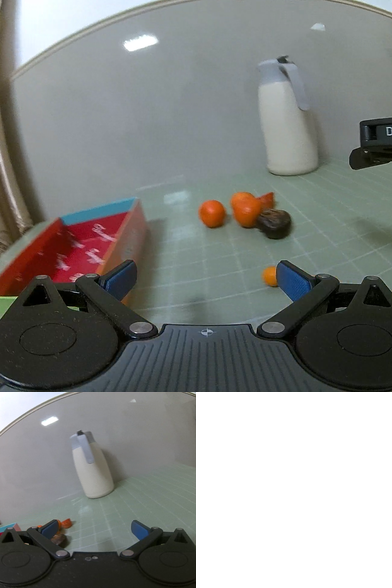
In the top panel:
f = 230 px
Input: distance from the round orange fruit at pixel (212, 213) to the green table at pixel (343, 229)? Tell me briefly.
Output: 17.9 centimetres
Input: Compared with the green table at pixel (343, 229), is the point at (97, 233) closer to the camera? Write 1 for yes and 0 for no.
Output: 0
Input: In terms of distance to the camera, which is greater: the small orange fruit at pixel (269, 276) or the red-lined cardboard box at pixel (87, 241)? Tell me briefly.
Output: My answer is the red-lined cardboard box.
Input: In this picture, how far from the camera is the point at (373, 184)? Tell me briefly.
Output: It's roughly 32.3 centimetres from the lens.
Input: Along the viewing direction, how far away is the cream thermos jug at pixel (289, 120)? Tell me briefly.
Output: Depth: 42.3 centimetres.
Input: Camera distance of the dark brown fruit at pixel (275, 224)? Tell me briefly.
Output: It's about 25.2 centimetres away.
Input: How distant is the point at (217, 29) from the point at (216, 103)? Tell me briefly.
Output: It's about 22.0 centimetres.
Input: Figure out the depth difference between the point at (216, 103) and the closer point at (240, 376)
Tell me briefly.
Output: 51.0 centimetres behind.
